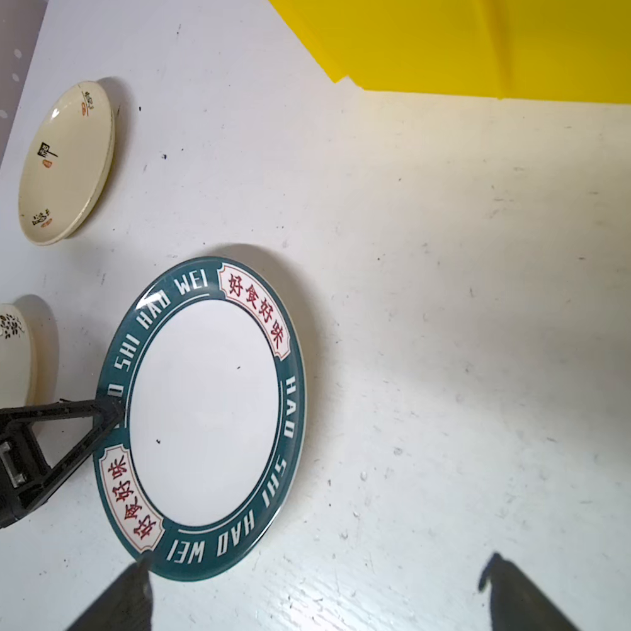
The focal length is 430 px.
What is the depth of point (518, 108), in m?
0.203
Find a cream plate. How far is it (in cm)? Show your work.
Position in the image: (69, 155)
Endpoints: (37, 243), (97, 84)
Apparent span = √((97 - 37)² + (243 - 84)²) = 170 px
True span ≈ 15.1 cm
Depth = focal length · true span / apparent span = 430 · 15.1 / 170 = 38.2 cm
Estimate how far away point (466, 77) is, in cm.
20.1
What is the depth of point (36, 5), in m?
0.575
